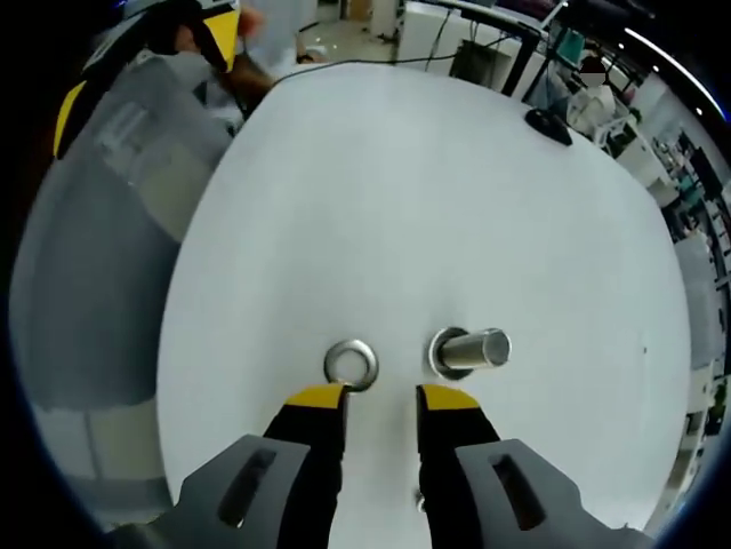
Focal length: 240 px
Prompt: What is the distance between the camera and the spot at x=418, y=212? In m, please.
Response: It's roughly 0.194 m from the lens.

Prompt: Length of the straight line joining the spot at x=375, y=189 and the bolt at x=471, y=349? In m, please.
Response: Just about 0.150 m.

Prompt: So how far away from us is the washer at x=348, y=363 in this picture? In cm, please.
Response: It's about 15.1 cm away.

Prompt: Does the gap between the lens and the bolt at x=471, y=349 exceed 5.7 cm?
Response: Yes.

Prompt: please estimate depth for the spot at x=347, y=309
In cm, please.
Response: It's roughly 16.3 cm from the lens.

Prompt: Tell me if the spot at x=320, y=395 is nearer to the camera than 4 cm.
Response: No.

